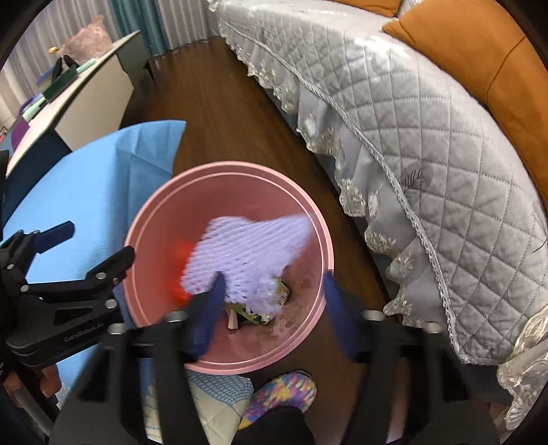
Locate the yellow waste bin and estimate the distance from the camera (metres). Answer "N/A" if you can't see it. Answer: N/A
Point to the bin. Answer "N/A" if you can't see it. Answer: <154, 212>
